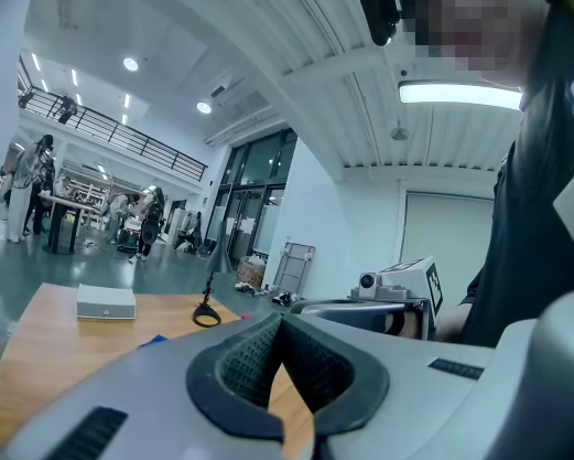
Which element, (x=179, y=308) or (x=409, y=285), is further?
(x=179, y=308)

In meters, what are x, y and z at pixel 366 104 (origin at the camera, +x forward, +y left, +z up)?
(1.445, -0.854, 1.338)

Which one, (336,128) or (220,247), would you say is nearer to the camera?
(220,247)

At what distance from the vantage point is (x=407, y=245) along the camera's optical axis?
218.8cm

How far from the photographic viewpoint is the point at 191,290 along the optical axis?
201.0cm

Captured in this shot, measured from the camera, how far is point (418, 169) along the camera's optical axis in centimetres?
212.8

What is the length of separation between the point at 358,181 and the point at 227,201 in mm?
3650

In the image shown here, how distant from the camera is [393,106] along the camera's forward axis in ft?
4.46

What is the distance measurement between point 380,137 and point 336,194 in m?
1.20

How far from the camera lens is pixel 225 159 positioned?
17.072 ft

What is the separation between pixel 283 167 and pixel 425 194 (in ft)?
10.15

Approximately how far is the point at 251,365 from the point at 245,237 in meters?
4.23

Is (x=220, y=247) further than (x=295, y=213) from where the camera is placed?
No

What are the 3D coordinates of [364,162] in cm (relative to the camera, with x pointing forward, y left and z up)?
(253.4, -128.2, 111.6)

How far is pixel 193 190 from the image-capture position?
5232 mm

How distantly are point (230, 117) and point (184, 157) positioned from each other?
2051mm

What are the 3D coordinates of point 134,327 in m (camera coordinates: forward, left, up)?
(0.416, 0.550, -0.354)

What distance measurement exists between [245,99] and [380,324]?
533.1 centimetres

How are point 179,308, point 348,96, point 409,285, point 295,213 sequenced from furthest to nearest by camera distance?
point 295,213, point 348,96, point 179,308, point 409,285

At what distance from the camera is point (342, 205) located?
109.06 inches

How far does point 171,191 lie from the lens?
4.98 meters

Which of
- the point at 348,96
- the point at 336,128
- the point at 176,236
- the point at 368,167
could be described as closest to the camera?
the point at 348,96

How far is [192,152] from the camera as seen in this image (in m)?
5.00
